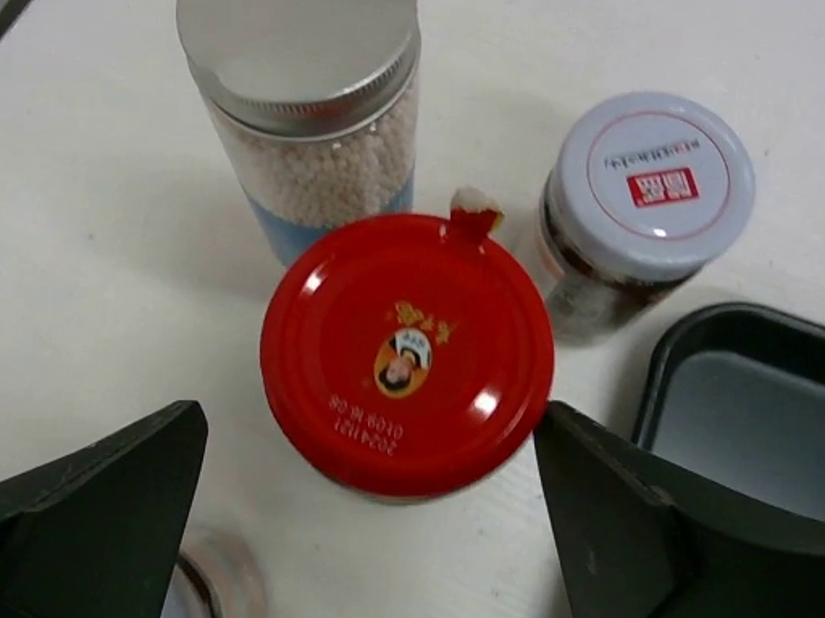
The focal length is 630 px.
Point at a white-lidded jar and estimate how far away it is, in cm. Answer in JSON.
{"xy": [654, 184], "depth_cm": 19.3}
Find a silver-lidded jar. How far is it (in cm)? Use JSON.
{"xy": [299, 47], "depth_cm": 14.0}
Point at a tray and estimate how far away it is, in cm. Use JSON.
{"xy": [787, 418], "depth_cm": 26.9}
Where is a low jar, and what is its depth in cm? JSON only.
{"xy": [213, 612], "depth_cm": 18.7}
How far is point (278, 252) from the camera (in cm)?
23.0
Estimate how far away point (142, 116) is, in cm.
31.0
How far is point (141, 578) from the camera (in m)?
0.114
